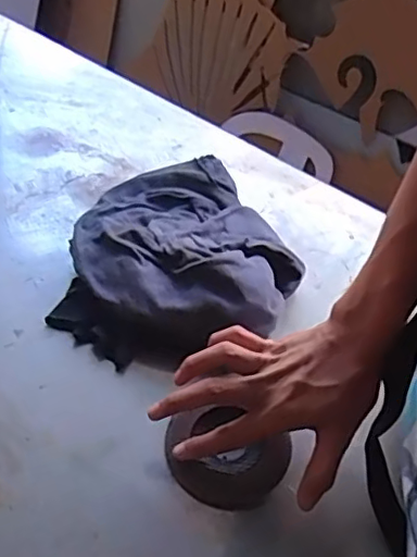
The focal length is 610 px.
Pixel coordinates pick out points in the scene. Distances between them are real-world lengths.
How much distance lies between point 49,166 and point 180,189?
0.539ft

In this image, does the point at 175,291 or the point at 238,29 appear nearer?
the point at 175,291

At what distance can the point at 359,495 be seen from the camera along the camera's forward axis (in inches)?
17.69

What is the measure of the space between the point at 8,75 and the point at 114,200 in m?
0.34

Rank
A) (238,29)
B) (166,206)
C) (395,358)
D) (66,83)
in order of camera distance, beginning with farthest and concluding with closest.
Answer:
1. (238,29)
2. (66,83)
3. (166,206)
4. (395,358)

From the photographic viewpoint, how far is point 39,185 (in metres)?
0.68

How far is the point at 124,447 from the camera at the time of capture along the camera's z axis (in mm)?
461

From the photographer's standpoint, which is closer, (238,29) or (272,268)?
(272,268)

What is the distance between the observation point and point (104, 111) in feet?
2.59

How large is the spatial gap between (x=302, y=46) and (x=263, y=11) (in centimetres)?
12.5

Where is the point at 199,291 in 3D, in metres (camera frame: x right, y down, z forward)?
(-0.009, 0.010, 0.517)

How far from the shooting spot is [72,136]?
0.75 metres

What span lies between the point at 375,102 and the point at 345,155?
13.5 cm

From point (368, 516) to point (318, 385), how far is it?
101mm

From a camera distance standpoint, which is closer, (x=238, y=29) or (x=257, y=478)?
(x=257, y=478)

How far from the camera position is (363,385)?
1.438 feet

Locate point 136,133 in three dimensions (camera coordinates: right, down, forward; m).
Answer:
(-0.092, -0.183, 0.765)

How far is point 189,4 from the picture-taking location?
1525mm

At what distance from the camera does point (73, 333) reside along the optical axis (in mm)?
530

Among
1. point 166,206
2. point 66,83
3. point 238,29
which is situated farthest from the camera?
point 238,29

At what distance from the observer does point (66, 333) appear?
1.750 ft

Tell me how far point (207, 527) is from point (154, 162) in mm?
436

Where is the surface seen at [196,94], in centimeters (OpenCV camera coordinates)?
(-3.5, -48.4, 160.2)
